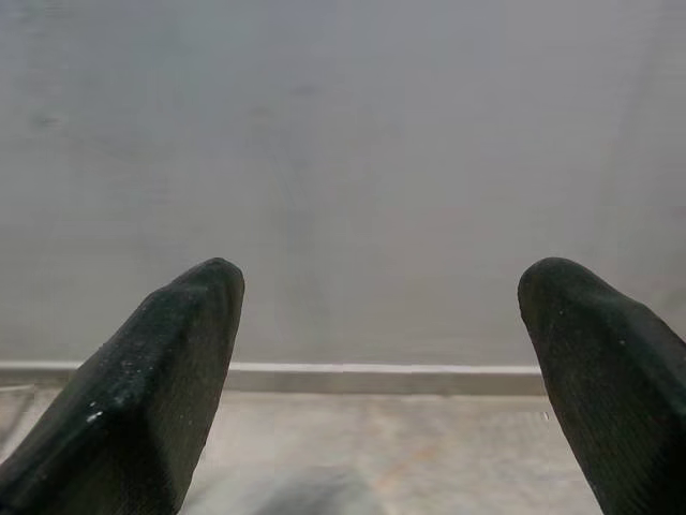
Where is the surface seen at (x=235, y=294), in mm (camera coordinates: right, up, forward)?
(-24, -10, 98)

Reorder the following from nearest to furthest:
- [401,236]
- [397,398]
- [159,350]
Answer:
[159,350]
[401,236]
[397,398]

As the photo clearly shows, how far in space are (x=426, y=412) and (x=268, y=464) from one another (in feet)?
1.117

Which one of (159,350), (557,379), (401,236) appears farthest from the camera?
(401,236)

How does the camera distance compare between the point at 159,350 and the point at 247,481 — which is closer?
the point at 159,350

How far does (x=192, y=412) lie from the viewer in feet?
0.225

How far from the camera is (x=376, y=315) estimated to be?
33.28 inches

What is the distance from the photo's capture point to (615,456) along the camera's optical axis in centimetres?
6.7

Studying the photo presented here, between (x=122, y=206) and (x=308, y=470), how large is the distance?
1.988ft

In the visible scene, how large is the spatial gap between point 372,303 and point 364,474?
33.2 centimetres

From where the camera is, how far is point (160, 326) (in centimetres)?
6.7

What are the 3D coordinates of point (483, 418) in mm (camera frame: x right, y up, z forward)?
(295, -352, 907)

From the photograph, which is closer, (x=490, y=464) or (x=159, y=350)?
(x=159, y=350)

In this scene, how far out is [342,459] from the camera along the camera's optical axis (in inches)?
33.75

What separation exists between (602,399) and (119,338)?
3.12 inches

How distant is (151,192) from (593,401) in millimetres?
796

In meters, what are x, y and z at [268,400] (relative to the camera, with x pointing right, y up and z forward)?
(-0.166, -0.335, 0.970)

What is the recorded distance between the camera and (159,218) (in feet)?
2.558

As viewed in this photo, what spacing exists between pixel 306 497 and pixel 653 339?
0.877m

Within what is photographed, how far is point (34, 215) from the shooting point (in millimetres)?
785

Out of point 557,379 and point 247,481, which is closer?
point 557,379

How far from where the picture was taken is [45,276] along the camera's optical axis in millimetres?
837

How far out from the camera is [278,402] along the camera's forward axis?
0.966 meters
